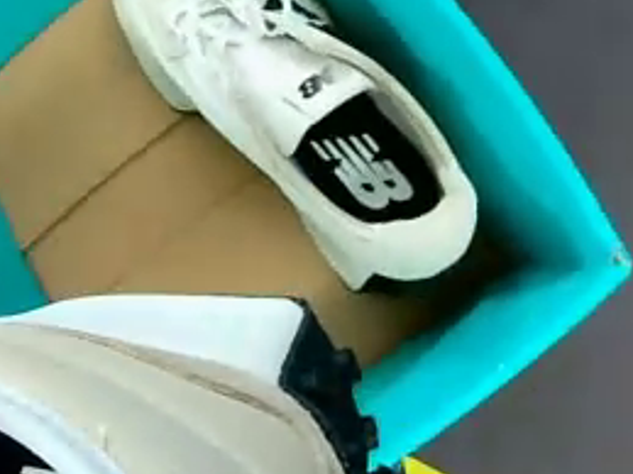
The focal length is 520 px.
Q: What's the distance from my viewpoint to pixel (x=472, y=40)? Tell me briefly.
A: Looks like 0.200 meters.
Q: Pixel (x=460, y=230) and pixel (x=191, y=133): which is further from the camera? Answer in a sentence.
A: Pixel (x=191, y=133) is more distant.
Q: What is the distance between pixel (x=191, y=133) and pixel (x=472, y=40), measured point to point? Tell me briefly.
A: Straight line: 0.204 meters.
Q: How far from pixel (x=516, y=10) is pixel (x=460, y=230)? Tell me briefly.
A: Just about 0.218 meters.
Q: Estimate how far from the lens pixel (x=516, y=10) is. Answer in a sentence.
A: It's roughly 0.339 meters from the lens.
